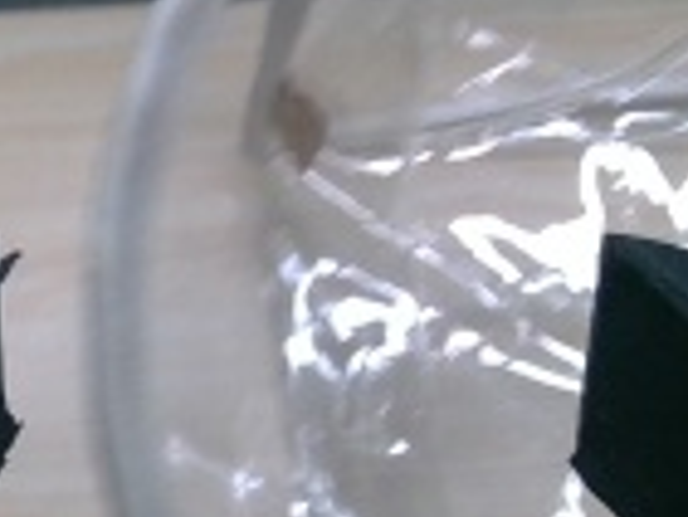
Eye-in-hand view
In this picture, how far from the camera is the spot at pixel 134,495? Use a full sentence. The spot at pixel 134,495 lies at roughly 28.5 cm from the camera.
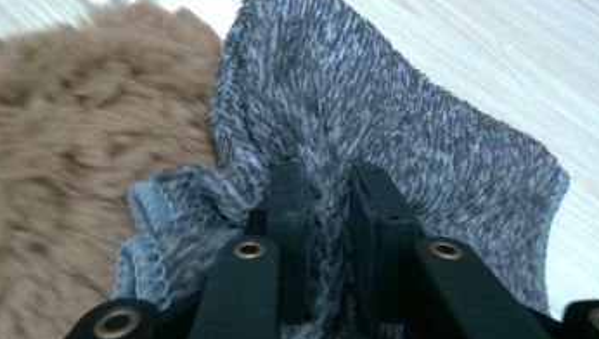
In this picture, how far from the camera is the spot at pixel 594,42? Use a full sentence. The spot at pixel 594,42 lies at roughly 26.7 cm from the camera.
